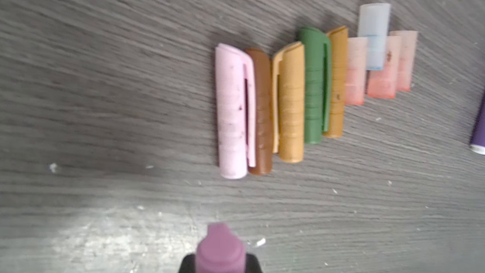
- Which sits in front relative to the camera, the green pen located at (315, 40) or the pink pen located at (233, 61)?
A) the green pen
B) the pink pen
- B) the pink pen
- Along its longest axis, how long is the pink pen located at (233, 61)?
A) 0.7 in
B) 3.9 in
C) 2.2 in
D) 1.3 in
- C) 2.2 in
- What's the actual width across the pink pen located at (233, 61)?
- 0.7 in
